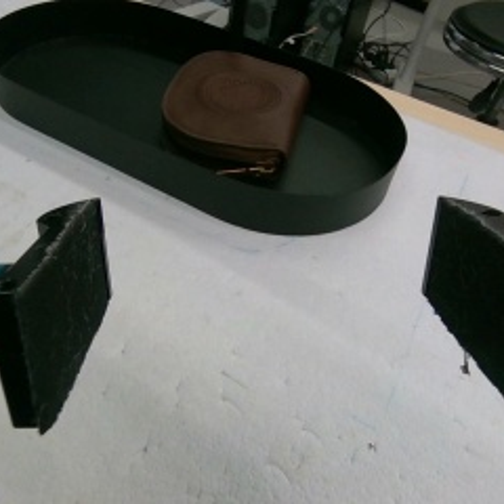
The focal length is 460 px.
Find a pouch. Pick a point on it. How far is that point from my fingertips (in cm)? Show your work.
Where the fingertips would meet: pixel (266, 278), depth: about 11.2 cm
Pouch: pixel (238, 110), depth: about 27.3 cm
Ahead = object depth - fingertip depth = 27.3 - 11.2 = 16.1 cm
Right of the fingertips: about -0.4 cm
Down from the fingertips: about -9.1 cm
Total distance = sqrt(ahead^2 + right^2 + down^2) = sqrt(16.1^2 + (-0.4)^2 + (-9.1)^2) = 18.5 cm
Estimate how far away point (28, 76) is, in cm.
33.0
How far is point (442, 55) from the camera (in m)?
1.804
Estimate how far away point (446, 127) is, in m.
0.357
